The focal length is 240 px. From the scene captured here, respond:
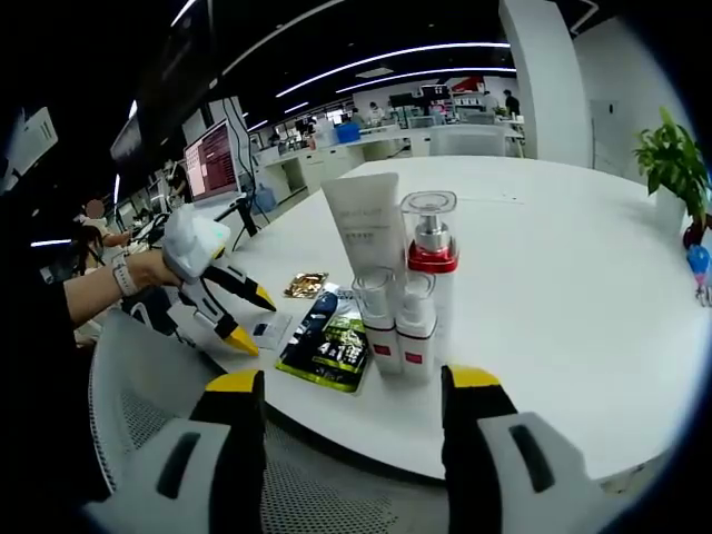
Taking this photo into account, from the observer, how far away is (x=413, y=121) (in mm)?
2926

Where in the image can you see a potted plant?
(673, 167)

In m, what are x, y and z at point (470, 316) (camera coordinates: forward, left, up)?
(0.253, -0.140, -0.061)

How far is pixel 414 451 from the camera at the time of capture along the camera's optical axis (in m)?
0.149

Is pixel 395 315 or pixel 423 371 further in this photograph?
pixel 423 371

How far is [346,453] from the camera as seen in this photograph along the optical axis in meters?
0.171

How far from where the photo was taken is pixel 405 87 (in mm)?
4255

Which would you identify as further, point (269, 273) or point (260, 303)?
point (269, 273)

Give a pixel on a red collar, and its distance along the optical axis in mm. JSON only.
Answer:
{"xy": [431, 261], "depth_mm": 155}

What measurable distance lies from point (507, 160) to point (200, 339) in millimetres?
1164

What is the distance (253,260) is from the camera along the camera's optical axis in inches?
20.81

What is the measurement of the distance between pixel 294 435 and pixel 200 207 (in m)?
0.768

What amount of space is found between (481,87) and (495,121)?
2.248m

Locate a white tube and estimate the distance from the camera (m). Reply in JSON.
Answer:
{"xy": [367, 228], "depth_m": 0.170}

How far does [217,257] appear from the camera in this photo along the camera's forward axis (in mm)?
284

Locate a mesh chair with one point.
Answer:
(145, 389)

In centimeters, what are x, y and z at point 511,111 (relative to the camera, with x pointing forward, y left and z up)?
(300.3, -304.9, 298.5)

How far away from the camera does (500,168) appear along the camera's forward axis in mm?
680

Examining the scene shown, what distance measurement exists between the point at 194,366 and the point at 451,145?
1357 millimetres

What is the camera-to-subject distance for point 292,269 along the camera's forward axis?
1.468 ft

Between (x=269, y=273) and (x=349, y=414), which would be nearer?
(x=349, y=414)
